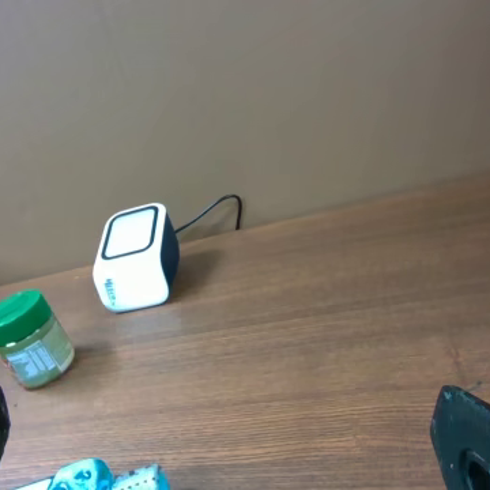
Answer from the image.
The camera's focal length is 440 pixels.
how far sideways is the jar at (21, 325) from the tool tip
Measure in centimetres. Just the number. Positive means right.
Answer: -19.5
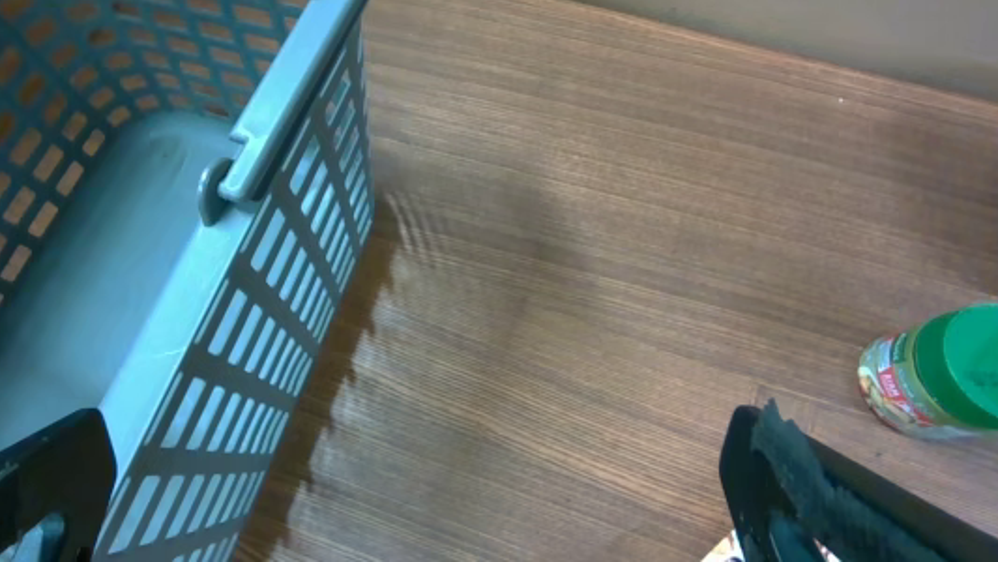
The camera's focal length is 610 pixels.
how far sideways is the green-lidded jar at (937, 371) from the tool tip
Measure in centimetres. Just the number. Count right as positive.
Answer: +28.5
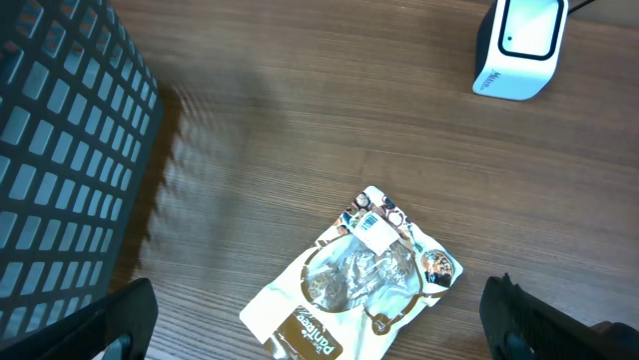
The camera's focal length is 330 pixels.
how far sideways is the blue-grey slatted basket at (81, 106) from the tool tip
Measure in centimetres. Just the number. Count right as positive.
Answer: -21.1
